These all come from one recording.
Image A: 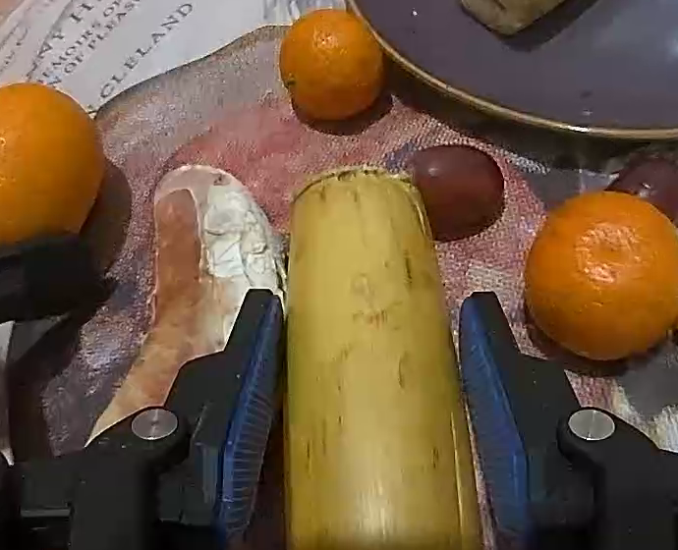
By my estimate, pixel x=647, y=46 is 164 mm from the camera.
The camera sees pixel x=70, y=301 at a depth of 156 mm.
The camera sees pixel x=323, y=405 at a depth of 104 mm.
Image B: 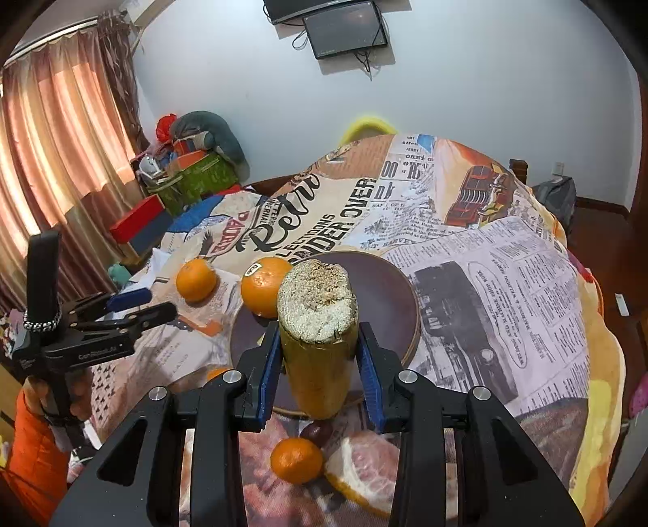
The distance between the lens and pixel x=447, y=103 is 1001 mm.
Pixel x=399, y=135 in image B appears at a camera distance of 576 mm.
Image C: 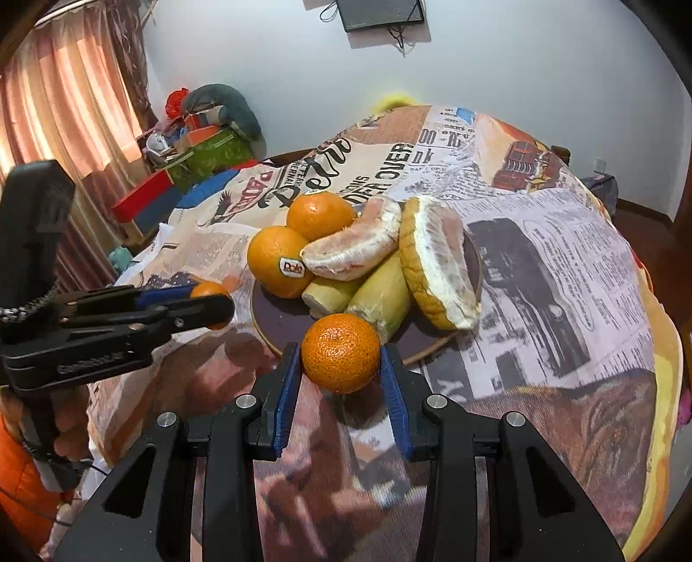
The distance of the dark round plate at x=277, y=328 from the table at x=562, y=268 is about 261 mm.
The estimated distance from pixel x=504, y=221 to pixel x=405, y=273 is 158 mm.
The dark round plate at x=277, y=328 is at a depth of 205 mm.
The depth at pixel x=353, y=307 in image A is 111 mm.
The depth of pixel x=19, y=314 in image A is 140 mm.
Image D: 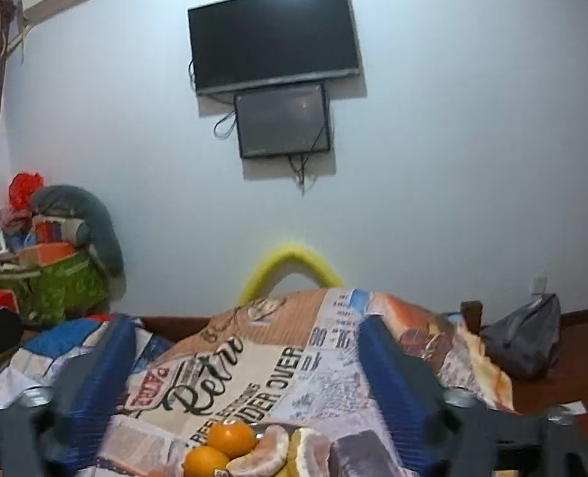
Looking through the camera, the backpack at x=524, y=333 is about 1340 mm away.
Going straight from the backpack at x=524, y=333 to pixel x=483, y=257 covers 441 mm.
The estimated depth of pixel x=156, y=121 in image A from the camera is 193 mm.
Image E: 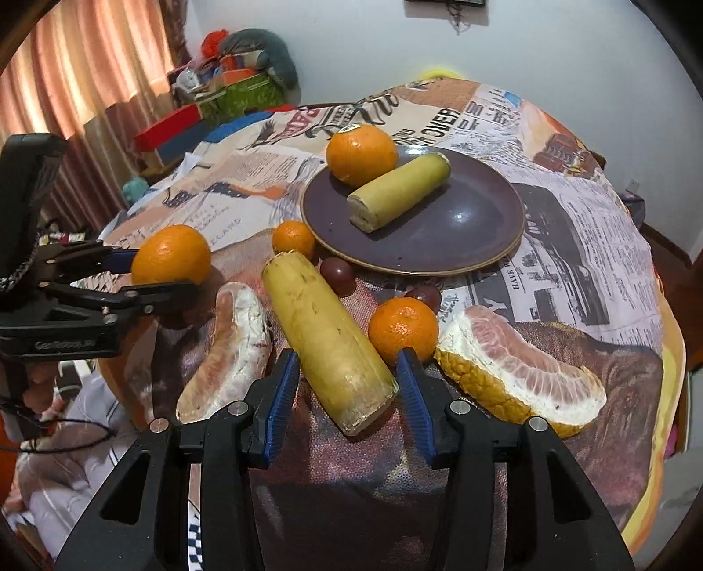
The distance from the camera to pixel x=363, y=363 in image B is 93 mm.
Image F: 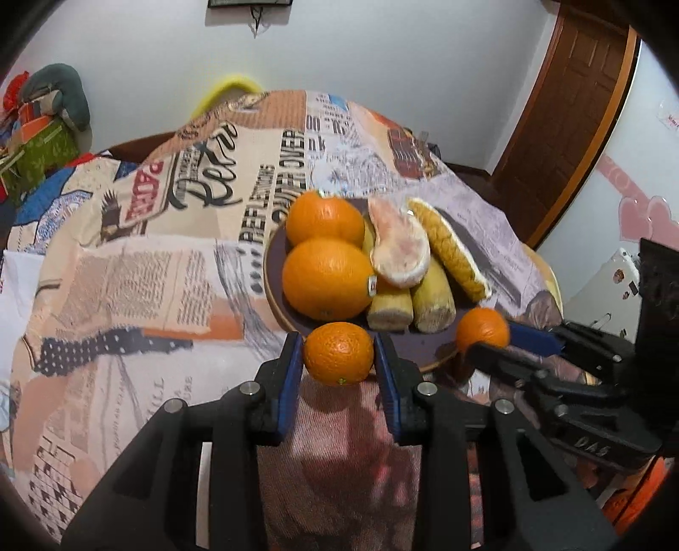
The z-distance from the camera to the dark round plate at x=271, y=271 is 201 mm.
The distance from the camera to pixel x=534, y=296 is 290 mm.
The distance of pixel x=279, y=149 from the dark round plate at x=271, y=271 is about 304 mm.
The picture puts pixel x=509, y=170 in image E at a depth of 258 mm.
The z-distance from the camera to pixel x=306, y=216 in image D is 1717 mm.
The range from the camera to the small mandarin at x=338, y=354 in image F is 108 mm.
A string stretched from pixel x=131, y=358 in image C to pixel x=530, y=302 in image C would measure 250 mm.
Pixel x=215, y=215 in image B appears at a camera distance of 994 mm.
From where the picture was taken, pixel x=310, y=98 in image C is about 1256 mm away.
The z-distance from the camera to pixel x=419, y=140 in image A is 171 mm.
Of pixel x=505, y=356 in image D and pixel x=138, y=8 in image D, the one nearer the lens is pixel x=505, y=356 in image D.
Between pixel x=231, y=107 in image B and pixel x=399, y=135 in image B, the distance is 1347 mm.
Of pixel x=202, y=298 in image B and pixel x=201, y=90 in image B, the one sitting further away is pixel x=201, y=90 in image B.
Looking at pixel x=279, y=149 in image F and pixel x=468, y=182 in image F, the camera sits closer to pixel x=279, y=149 in image F.
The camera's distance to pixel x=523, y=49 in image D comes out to 1409 mm.
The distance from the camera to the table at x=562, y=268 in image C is 183 mm.
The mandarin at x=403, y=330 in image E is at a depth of 126 mm.
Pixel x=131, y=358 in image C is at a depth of 84 mm.
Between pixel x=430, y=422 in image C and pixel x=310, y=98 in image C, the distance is 1646 mm.
